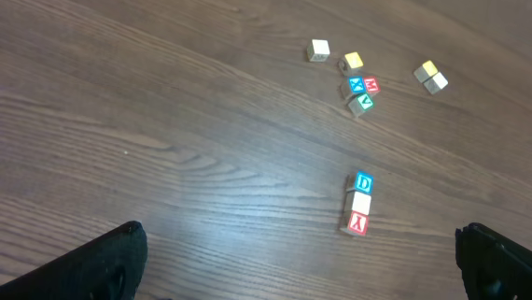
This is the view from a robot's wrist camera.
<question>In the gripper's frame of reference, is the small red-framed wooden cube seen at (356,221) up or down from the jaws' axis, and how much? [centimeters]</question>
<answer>25.4cm down.</answer>
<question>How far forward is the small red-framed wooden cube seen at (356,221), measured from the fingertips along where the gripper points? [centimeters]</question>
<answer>Approx. 28.8cm.</answer>
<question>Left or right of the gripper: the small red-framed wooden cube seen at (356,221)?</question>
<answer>Right.</answer>
